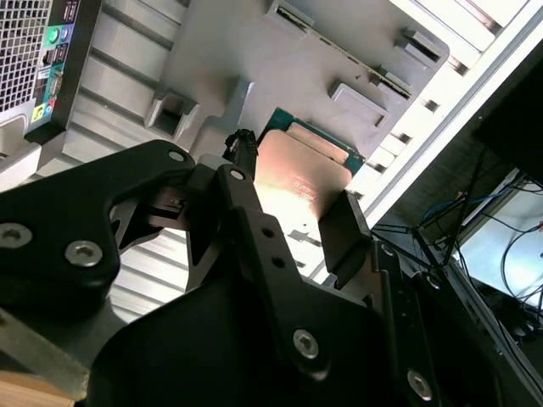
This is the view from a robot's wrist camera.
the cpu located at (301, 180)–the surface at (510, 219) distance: 1405 millimetres
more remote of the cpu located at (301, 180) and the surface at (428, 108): The surface at (428, 108)
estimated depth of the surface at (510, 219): 1242 millimetres
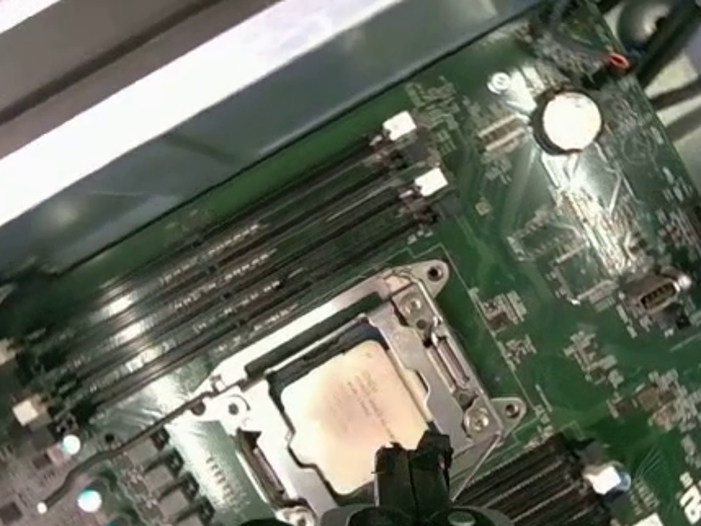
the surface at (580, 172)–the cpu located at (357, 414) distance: 115 millimetres
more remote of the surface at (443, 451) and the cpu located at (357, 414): The cpu located at (357, 414)
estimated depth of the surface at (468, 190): 225 millimetres
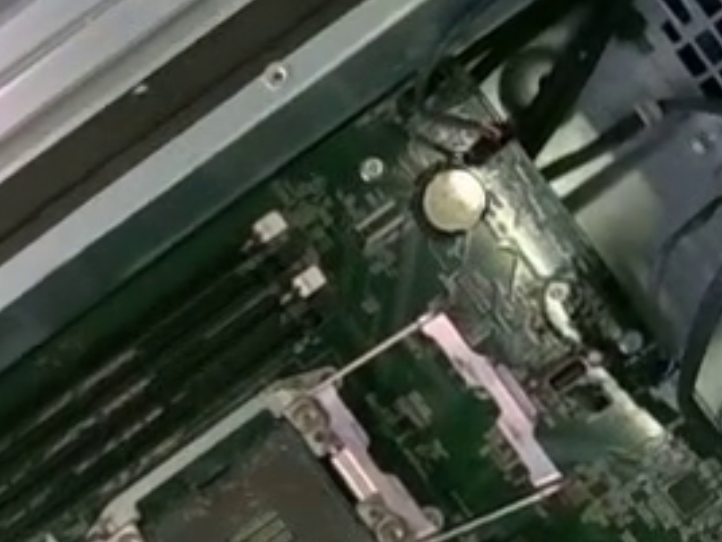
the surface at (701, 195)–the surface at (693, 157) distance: 13 millimetres
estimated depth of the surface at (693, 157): 386 millimetres
